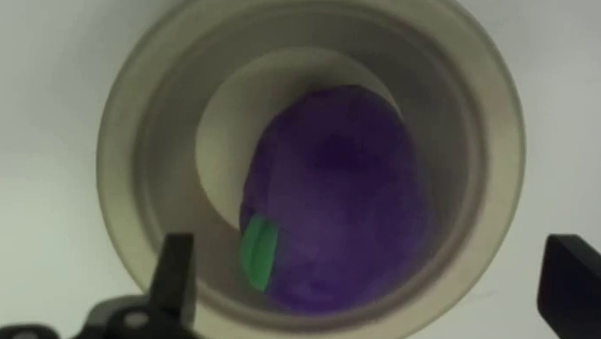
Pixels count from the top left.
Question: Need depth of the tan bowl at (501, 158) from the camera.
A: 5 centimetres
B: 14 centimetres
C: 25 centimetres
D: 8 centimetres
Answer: C: 25 centimetres

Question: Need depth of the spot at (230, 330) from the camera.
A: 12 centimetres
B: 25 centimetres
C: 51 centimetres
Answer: B: 25 centimetres

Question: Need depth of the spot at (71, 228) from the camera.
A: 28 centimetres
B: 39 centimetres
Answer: A: 28 centimetres

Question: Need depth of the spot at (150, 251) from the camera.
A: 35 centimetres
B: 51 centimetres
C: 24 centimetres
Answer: C: 24 centimetres

